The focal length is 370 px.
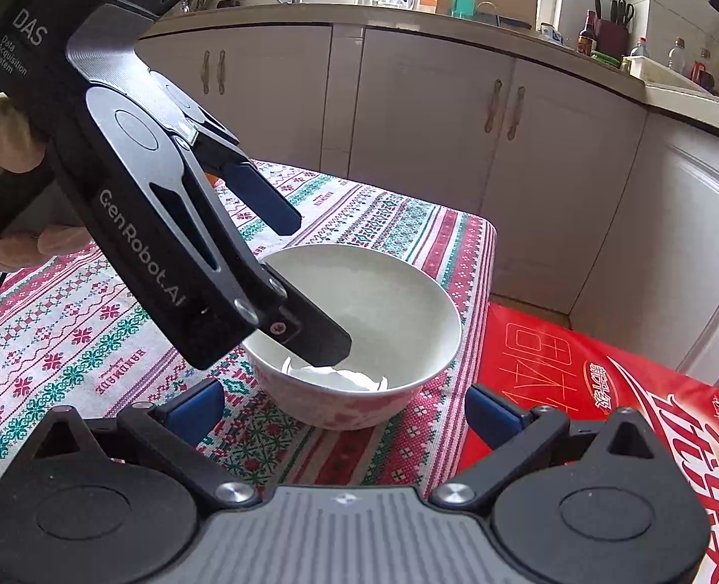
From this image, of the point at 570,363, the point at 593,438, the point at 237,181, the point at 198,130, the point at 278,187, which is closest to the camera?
the point at 593,438

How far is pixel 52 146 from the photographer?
0.223 ft

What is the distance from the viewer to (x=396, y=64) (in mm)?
832

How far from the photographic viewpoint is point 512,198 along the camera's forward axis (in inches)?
37.09

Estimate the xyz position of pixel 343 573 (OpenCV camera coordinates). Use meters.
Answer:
(-0.002, 0.036, 0.038)

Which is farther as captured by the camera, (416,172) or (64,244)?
(416,172)

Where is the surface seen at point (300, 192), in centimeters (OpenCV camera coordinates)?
(-6.8, -11.6, 42.1)

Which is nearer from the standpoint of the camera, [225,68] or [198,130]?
[198,130]

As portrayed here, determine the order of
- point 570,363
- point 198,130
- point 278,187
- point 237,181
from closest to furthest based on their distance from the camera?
point 198,130 < point 237,181 < point 570,363 < point 278,187

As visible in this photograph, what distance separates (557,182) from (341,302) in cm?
91.3

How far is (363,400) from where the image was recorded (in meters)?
0.14

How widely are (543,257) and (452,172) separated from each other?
36.4cm

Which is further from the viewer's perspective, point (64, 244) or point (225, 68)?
point (225, 68)

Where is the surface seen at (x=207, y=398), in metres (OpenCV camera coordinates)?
(-0.051, 0.036, 0.114)

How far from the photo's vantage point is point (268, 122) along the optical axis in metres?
1.02

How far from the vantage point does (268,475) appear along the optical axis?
0.512 feet

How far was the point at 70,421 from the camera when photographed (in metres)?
0.07

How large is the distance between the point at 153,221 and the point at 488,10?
4.624 feet

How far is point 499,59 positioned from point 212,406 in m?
0.96

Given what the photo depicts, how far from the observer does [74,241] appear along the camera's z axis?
12.0 cm

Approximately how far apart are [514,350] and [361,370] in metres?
0.13

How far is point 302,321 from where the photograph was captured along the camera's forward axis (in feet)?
0.42

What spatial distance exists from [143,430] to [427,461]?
0.14 m
